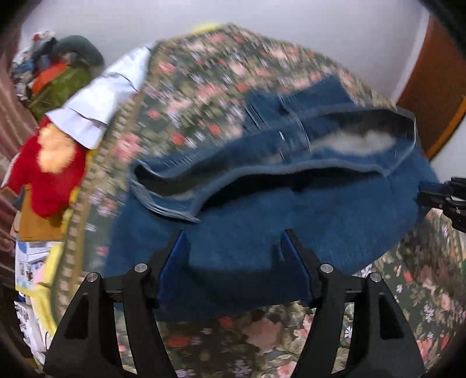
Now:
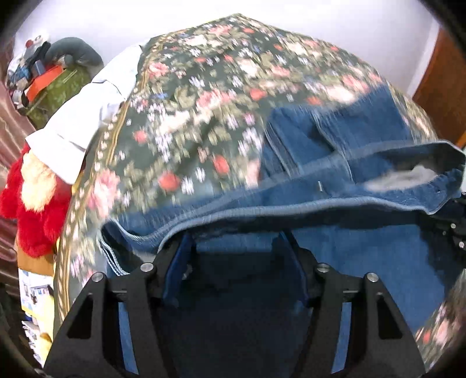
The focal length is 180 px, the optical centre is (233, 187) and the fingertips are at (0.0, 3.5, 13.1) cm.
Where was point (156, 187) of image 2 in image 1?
[170, 143]
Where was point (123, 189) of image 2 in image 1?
[143, 144]
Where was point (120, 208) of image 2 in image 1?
[142, 156]
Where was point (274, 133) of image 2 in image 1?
[251, 107]
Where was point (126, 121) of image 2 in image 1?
[143, 104]
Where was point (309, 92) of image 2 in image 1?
[281, 86]
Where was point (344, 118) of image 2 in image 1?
[302, 97]
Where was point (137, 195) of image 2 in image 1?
[155, 148]
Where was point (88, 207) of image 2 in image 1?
[113, 156]
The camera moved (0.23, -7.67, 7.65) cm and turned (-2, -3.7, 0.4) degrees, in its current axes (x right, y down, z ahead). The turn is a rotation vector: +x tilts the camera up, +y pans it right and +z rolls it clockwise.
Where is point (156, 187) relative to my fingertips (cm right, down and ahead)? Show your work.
Match in image 1: (170, 143)
Lens distortion: too large to triangulate
Estimated depth ~ 18.4 cm
Right of the camera ~ -8.5 cm
Down from the camera ~ 0.1 cm
Offset = (right, down, depth) - fingertips = (-8.5, 0.1, 18.4) - (0.0, 3.5, 13.1) = (-8.5, -3.4, 5.3) cm
If I closed now, would that point be between the fingertips? no
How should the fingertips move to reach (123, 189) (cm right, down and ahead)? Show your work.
Match in image 1: (143, 144)
Lens distortion: too large to triangulate
Estimated depth ~ 18.0 cm
Right of the camera ~ -12.8 cm
Down from the camera ~ 0.2 cm
Offset = (right, down, depth) - fingertips = (-12.8, 0.2, 18.0) - (0.0, 3.5, 13.1) = (-12.8, -3.3, 4.9) cm
If I closed now, would that point be between the fingertips? no
